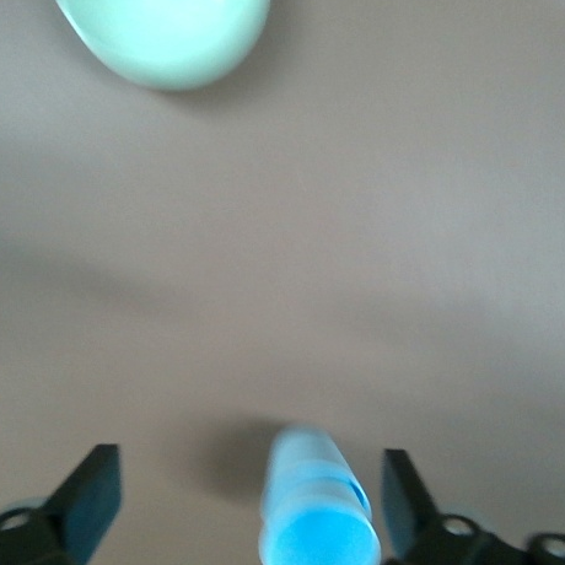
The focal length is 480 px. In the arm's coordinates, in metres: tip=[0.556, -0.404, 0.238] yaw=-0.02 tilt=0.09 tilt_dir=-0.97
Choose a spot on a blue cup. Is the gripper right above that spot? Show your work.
Blue cup: at (331, 506)
Spot straight below the gripper: (253, 324)
Gap right in the image ≈ 0.044 m
Gap up in the image ≈ -0.082 m
Image right, in the arm's axes = (cos(yaw), sin(yaw)) = (cos(-0.02), sin(-0.02)) = (1.000, -0.020)
Image up, in the arm's axes = (-sin(yaw), cos(yaw)) = (0.020, 1.000)
Move = gap right × image right + gap up × image up = 0.044 × (1.000, -0.020) + (-0.082) × (0.020, 1.000) = (0.042, -0.083) m
New position = tip + move = (0.556, -0.404) + (0.042, -0.083) = (0.598, -0.487) m
Distance to move = √(0.042² + (-0.083)²) = 0.093 m
Lined up (within 0.02 m)? 0.093 ≥ 0.02, so no
